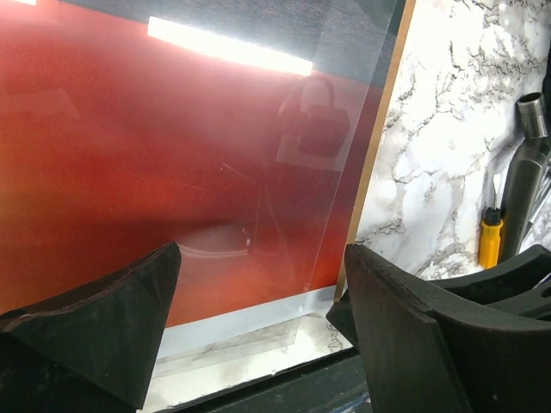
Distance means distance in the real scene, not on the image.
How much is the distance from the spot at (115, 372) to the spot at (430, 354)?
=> ~0.080 metres
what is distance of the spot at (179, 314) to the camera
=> ~0.171 metres
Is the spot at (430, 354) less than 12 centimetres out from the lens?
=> yes
